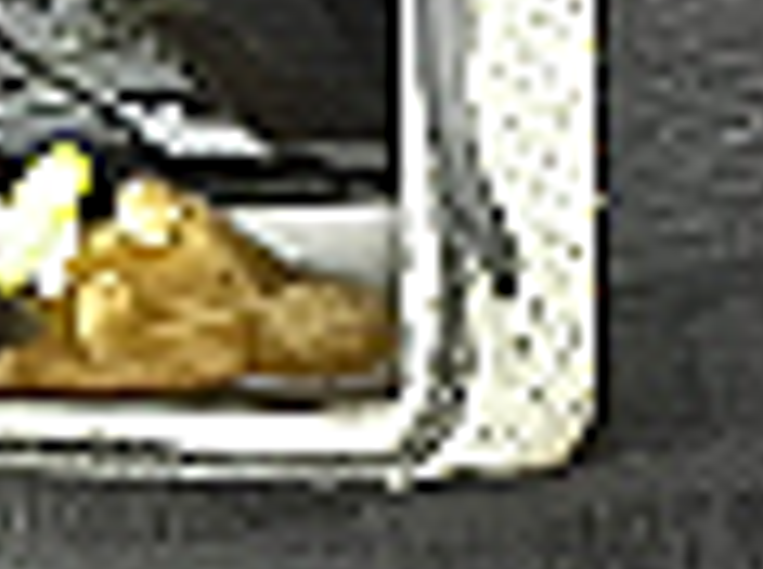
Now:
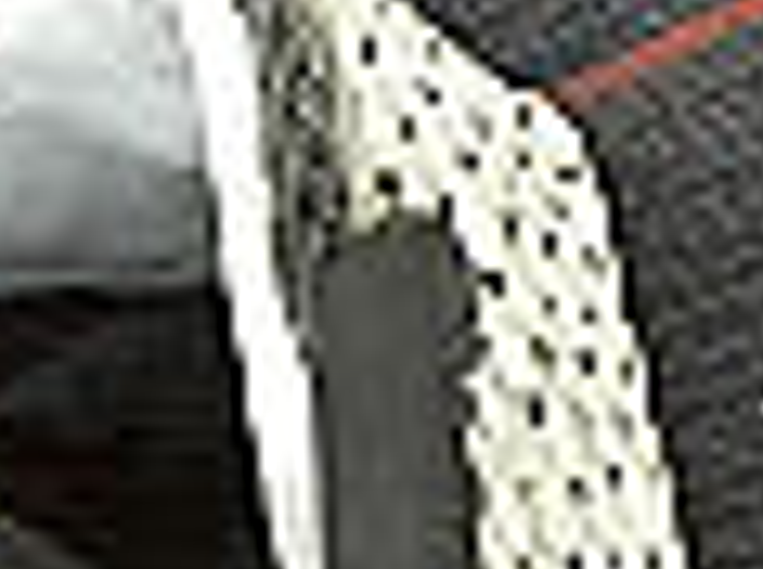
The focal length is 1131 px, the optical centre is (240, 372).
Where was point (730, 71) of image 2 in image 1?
out of view
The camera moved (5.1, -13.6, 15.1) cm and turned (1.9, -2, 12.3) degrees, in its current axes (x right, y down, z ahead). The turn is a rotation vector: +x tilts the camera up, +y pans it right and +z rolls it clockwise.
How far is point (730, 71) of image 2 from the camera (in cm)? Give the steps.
In image 1: out of view, so can't triangulate
Depth by eye ≈ 31.1 cm
